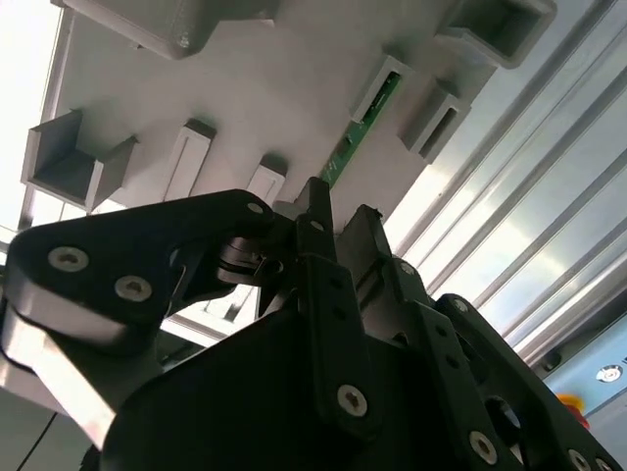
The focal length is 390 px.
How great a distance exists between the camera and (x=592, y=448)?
3.37 inches

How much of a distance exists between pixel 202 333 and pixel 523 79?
0.287m

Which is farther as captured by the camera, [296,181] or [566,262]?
[566,262]

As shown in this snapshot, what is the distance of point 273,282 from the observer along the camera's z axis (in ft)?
0.378

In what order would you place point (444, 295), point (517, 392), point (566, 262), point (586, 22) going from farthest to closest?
point (566, 262) → point (586, 22) → point (444, 295) → point (517, 392)

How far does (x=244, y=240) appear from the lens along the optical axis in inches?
4.41

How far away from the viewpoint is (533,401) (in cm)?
9.3

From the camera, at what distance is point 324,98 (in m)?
0.216

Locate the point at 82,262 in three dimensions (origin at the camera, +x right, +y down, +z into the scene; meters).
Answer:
(-0.043, 0.006, 0.072)

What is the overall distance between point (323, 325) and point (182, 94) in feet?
0.602

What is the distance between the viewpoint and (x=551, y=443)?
8.3 centimetres

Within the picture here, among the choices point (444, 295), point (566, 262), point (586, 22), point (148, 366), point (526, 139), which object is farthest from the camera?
point (566, 262)

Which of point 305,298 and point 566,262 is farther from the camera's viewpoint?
point 566,262

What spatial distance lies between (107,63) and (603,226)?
0.327 meters

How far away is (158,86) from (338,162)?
109mm

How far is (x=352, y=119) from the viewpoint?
20.4cm

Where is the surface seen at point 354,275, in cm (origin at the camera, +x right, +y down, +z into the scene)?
(1.5, 1.5, 13.9)

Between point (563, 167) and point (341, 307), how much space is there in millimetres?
224

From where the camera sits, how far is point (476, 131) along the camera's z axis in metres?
0.231

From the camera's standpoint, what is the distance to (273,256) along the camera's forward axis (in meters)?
0.112

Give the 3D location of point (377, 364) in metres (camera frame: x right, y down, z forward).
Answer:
(0.014, 0.029, 0.086)

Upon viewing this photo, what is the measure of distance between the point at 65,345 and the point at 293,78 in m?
0.180

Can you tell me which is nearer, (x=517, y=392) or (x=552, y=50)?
(x=517, y=392)
